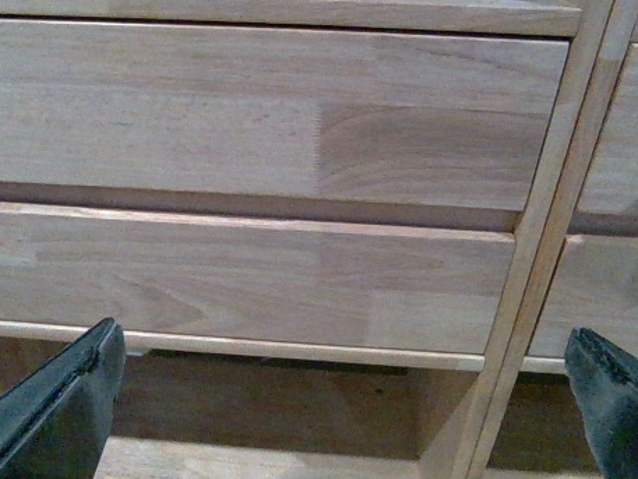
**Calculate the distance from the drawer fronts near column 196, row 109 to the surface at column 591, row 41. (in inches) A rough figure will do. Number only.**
11

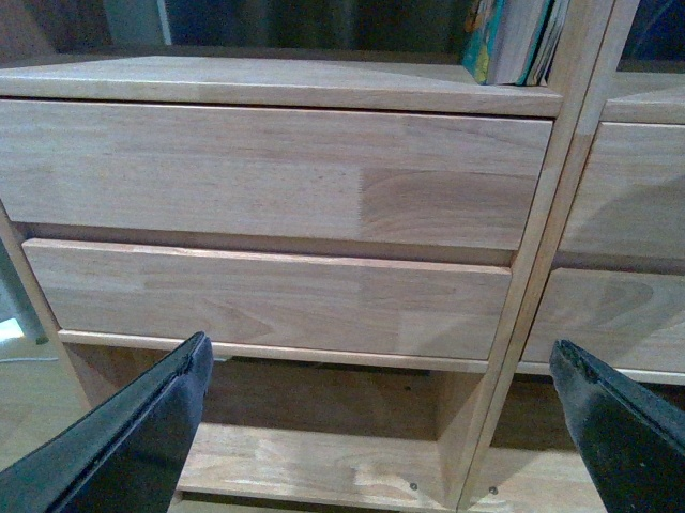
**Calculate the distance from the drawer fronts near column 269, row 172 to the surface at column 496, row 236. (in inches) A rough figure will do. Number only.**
9

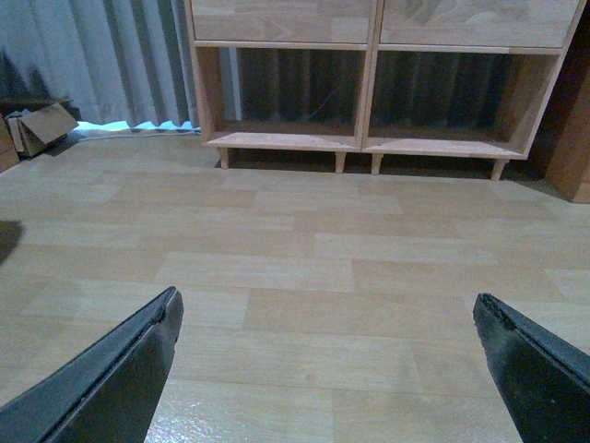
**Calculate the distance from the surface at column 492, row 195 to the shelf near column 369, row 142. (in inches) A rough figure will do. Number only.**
19

